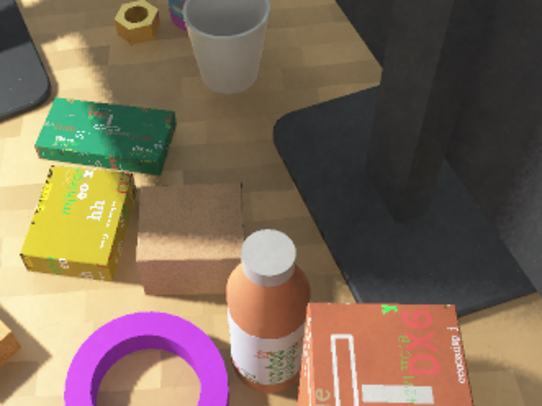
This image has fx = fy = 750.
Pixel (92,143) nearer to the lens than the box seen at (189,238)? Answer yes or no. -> no
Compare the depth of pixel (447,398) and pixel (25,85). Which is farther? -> Probably pixel (25,85).
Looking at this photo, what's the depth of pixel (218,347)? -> Looks like 55 cm.
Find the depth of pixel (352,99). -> Depth: 68 cm.
